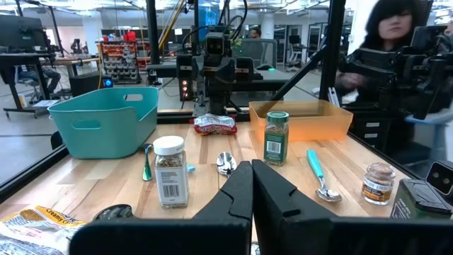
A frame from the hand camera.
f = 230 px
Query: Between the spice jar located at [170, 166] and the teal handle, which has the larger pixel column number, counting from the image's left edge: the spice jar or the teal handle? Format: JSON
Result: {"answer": "the teal handle"}
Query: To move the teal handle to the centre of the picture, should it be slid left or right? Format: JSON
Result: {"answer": "left"}
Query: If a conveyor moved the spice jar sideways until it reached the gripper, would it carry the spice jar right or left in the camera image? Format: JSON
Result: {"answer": "right"}
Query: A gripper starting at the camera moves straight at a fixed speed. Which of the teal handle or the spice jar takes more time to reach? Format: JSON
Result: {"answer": "the teal handle"}
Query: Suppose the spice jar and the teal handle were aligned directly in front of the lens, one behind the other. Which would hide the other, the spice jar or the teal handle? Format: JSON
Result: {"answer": "the spice jar"}
